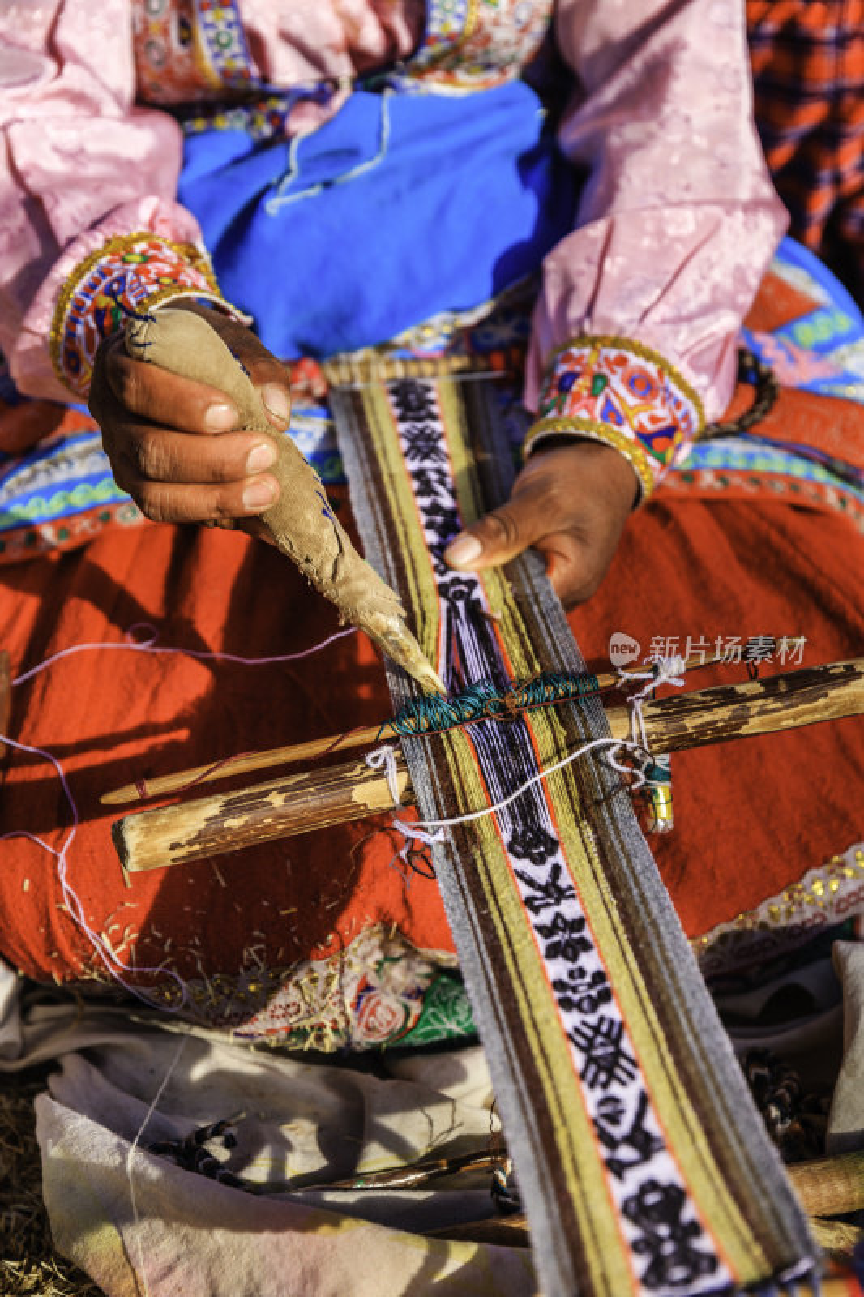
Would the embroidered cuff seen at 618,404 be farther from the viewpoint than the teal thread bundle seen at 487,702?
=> Yes
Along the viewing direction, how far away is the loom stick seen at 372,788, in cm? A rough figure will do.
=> 48 cm
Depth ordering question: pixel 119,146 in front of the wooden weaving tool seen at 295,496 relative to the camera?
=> No
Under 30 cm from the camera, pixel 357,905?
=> No
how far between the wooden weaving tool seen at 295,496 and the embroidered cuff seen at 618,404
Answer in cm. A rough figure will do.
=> 19 cm
